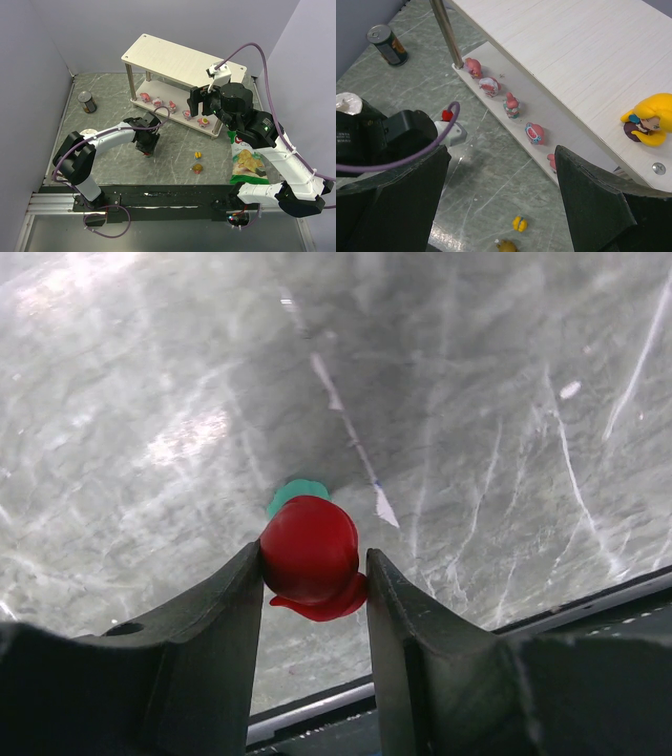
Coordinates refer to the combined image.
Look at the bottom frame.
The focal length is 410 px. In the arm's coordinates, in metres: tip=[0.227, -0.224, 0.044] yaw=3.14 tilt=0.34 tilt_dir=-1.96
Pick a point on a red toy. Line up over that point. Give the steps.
Red toy: pixel (310, 557)
Spot straight below the gripper: (318, 554)
Error right in the picture ≈ -0.004 m
Error up in the picture ≈ 0.012 m
Picture right, in the arm's axes = (cos(yaw), sin(yaw)) = (cos(3.14), sin(3.14)) = (-1.000, 0.002)
Picture up, in the arm's axes = (-sin(yaw), cos(yaw)) = (-0.002, -1.000)
Move = error right × picture right + error up × picture up = -0.004 × (-1.000, 0.002) + 0.012 × (-0.002, -1.000) = (0.004, -0.012) m
New position = tip + move = (0.227, -0.224) + (0.004, -0.012) = (0.231, -0.236) m
Distance to move = √(0.004² + (-0.012)²) = 0.013 m
Already lined up (within 0.02 m)? 0.013 < 0.02, so yes
